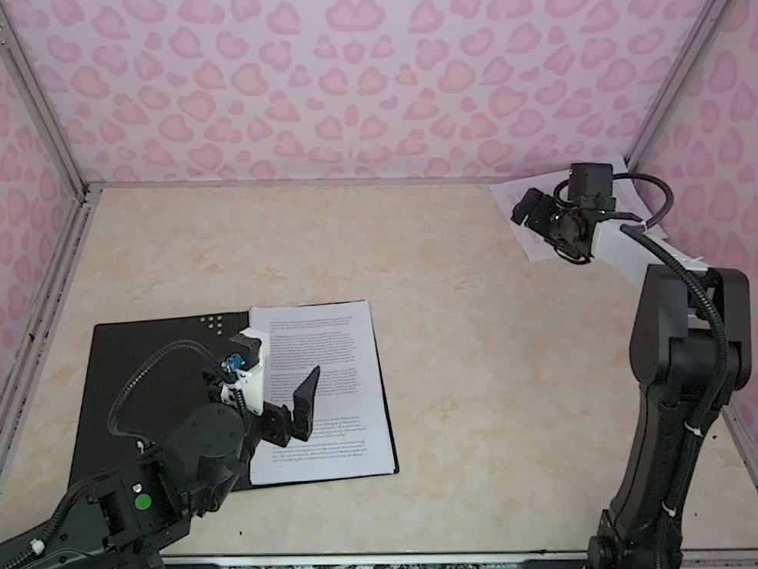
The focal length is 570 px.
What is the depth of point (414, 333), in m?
1.009
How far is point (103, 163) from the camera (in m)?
1.227
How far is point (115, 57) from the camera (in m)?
1.037
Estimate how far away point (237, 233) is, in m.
1.149
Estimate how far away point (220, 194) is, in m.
1.222
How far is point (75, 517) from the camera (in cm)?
53.1
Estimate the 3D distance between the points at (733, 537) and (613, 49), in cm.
79.2
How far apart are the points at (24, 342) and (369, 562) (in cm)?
70.9
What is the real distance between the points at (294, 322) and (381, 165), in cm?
41.9
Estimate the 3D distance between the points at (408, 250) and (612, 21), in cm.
53.8
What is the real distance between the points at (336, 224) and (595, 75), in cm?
56.7
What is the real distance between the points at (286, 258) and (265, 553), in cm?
50.7
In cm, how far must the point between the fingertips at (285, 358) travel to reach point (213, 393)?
11.0
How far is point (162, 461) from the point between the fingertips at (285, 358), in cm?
21.1
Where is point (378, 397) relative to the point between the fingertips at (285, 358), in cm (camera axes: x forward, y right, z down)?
17.4, 13.8, 10.1
